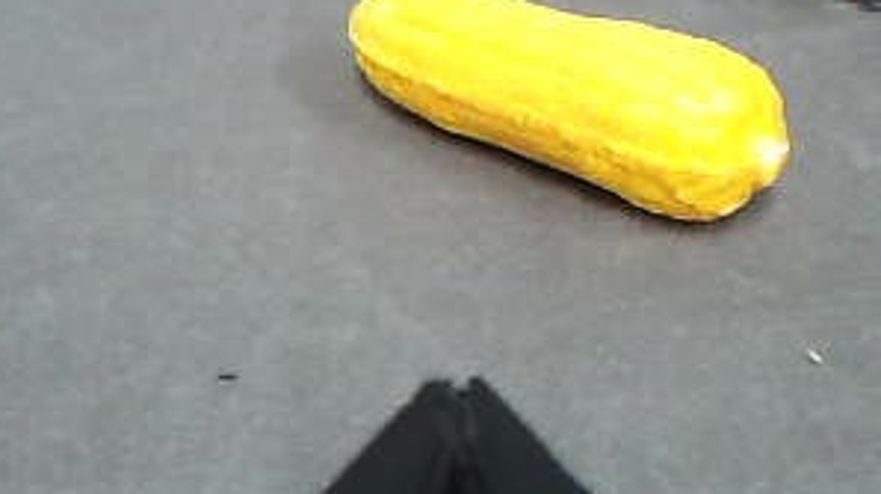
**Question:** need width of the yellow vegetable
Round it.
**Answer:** It's about 4 cm across.

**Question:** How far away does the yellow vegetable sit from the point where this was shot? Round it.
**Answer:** Its depth is about 33 cm.

